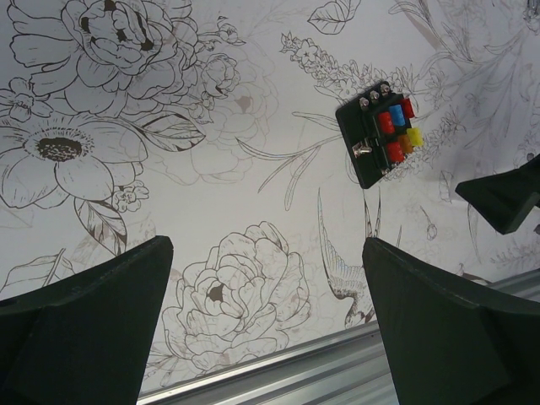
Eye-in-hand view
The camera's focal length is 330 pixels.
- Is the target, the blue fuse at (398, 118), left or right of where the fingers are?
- right
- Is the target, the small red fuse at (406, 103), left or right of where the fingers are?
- right
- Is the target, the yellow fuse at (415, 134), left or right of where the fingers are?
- right
